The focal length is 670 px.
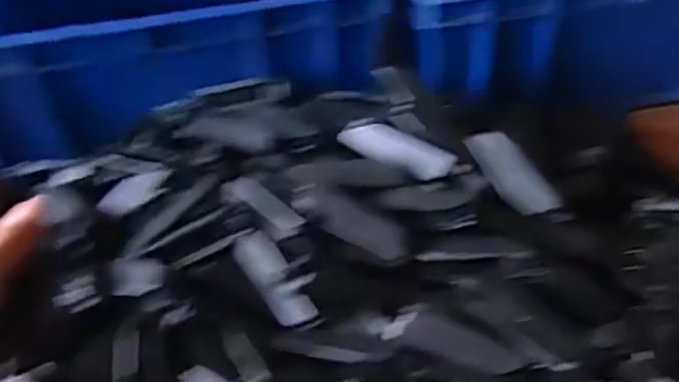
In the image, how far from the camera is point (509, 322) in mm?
338

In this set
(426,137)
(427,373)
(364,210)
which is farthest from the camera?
(426,137)

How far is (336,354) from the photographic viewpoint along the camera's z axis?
1.099 feet

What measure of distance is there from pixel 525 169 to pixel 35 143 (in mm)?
335

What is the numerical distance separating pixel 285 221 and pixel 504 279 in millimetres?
121

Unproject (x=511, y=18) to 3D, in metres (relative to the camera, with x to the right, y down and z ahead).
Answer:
(0.124, -0.124, 0.476)

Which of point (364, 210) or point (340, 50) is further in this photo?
point (340, 50)

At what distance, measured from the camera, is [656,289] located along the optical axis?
353mm

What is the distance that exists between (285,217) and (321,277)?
0.039 metres

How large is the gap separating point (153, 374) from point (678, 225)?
0.304 meters

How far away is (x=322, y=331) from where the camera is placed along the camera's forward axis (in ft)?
1.162

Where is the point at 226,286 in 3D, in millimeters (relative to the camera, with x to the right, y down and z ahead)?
(-60, 51, 367)

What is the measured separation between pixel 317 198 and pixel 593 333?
6.41 inches

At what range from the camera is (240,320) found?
35.1 centimetres

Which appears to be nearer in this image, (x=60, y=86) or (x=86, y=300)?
(x=86, y=300)

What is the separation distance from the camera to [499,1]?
18.49 inches

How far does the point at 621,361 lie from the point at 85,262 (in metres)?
0.289

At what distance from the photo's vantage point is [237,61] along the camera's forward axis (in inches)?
19.11

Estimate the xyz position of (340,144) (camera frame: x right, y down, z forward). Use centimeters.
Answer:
(0.2, -2.8, 41.5)

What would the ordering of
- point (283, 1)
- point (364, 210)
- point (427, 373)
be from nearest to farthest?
point (427, 373), point (364, 210), point (283, 1)

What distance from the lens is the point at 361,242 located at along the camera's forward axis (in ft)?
1.172

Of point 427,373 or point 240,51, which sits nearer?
point 427,373

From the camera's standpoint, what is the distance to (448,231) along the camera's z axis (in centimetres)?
36.3
